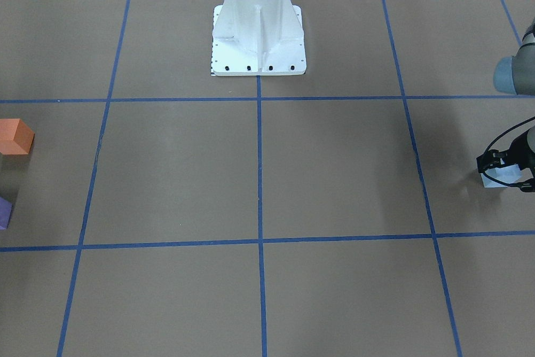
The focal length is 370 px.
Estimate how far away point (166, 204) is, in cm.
86.5
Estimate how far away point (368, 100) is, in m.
1.01
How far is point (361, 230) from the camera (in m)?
0.86
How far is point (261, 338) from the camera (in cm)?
75.2
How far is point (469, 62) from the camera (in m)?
1.08
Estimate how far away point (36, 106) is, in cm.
96.0
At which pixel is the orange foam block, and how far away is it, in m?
(8, 136), 0.843 m
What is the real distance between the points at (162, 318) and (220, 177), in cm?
33.8
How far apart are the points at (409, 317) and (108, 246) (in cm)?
67.0
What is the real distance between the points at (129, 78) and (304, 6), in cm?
57.0
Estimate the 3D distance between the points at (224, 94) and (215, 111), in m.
0.06
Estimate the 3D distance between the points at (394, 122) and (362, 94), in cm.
12.0
